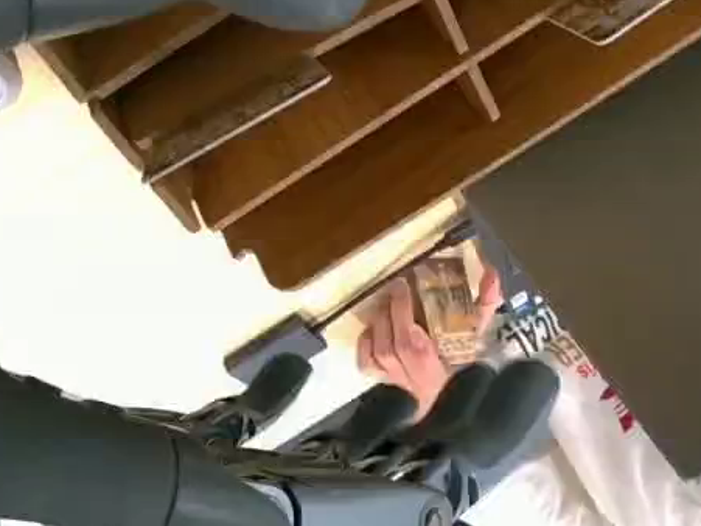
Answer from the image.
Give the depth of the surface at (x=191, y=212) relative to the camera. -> about 22.0 cm
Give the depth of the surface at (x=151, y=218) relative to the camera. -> about 36.9 cm
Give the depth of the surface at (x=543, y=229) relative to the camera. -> about 40.5 cm
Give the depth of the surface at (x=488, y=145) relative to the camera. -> about 22.9 cm
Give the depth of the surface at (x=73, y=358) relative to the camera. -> about 43.7 cm
